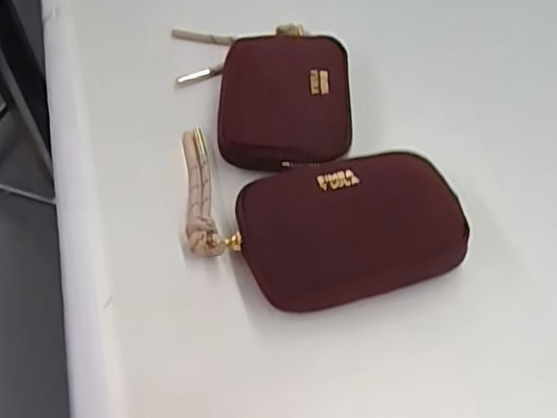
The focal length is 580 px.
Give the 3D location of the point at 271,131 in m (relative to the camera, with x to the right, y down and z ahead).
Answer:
(-0.004, -0.045, 0.341)

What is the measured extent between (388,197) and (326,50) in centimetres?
12.4

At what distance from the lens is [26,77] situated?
1.090 meters

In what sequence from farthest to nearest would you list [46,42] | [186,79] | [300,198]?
[46,42] → [186,79] → [300,198]

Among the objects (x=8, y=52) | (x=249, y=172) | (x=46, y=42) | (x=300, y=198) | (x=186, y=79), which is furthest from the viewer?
(x=8, y=52)

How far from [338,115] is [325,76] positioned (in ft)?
0.104

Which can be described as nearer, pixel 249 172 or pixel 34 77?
pixel 249 172

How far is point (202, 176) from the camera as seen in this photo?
0.345 metres

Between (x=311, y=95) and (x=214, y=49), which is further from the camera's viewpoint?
(x=214, y=49)

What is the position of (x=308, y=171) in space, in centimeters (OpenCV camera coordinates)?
(1.6, -2.1, 32.2)

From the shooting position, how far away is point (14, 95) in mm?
1039

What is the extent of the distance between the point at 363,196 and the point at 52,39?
29.9 centimetres

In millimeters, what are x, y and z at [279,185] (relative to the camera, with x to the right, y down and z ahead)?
(1, -13, 321)

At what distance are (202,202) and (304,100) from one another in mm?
88

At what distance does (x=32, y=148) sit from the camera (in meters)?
1.363

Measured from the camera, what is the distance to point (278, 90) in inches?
13.94

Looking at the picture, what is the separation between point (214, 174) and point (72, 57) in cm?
20.8

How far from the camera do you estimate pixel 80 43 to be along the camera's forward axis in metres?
0.466

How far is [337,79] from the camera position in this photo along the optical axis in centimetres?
37.2

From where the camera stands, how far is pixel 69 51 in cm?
47.0

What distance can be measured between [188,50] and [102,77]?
97 millimetres

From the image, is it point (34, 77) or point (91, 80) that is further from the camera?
point (34, 77)

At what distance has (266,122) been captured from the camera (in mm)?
345
